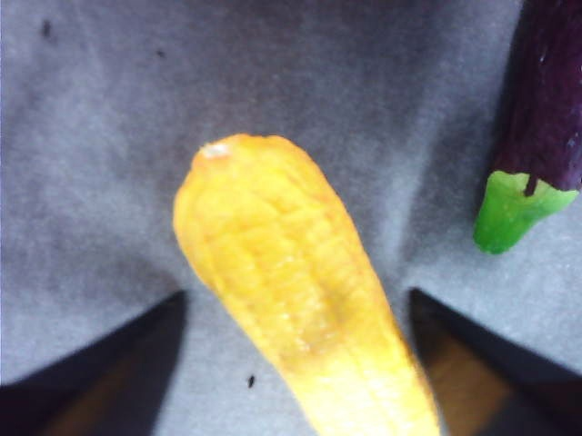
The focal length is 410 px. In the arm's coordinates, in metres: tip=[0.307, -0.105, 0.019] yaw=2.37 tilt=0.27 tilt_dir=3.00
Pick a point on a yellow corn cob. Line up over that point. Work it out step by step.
Yellow corn cob: pixel (265, 231)
Where the gripper would land: (297, 302)
Gap right in the picture: about -0.014 m
Gap up in the picture: about 0.031 m
Picture right, in the arm's axes = (cos(yaw), sin(yaw)) = (cos(2.37), sin(2.37)) = (-0.717, 0.697)
Picture up, in the arm's axes = (-sin(yaw), cos(yaw)) = (-0.697, -0.717)
Move = gap right * picture right + gap up * picture up = -0.014 * (-0.717, 0.697) + 0.031 * (-0.697, -0.717) = (-0.012, -0.032) m
Target = tip + move = (0.307, -0.105) + (-0.012, -0.032) = (0.295, -0.137) m
Distance to move = sqrt((-0.012)^2 + (-0.032)^2) = 0.034 m
Lined up already (within 0.02 m)? 0.034 >= 0.02, so no
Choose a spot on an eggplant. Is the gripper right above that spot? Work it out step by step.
Eggplant: pixel (534, 181)
Where the gripper would land: (297, 302)
Gap right in the picture: about 0.073 m
Gap up in the picture: about 0.039 m
Picture right, in the arm's axes = (cos(yaw), sin(yaw)) = (cos(2.37), sin(2.37)) = (-0.717, 0.697)
Picture up, in the arm's axes = (-sin(yaw), cos(yaw)) = (-0.697, -0.717)
Move = gap right * picture right + gap up * picture up = 0.073 * (-0.717, 0.697) + 0.039 * (-0.697, -0.717) = (-0.080, 0.023) m
Target = tip + move = (0.307, -0.105) + (-0.080, 0.023) = (0.227, -0.082) m
Distance to move = sqrt((-0.080)^2 + 0.023^2) = 0.083 m
Lined up (within 0.02 m)? 0.083 >= 0.02, so no
